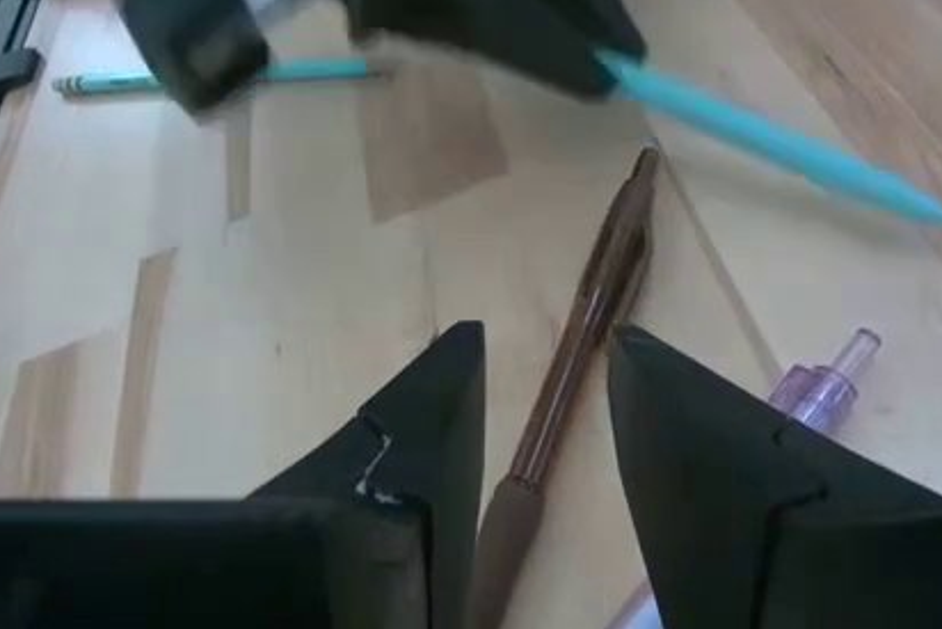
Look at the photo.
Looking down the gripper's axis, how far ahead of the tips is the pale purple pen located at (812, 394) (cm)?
3.8 centimeters
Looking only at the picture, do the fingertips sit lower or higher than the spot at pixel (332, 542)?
Higher
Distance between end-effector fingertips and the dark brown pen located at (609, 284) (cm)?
8.2 centimeters
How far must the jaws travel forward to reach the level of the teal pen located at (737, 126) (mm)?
92 millimeters
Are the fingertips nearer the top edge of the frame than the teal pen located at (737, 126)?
No
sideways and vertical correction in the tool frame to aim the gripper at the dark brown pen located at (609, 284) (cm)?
Right: 2.2 centimeters; down: 2.4 centimeters
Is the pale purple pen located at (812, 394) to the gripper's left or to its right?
Right
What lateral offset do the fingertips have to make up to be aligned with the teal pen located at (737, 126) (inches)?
Right: 2.2 inches
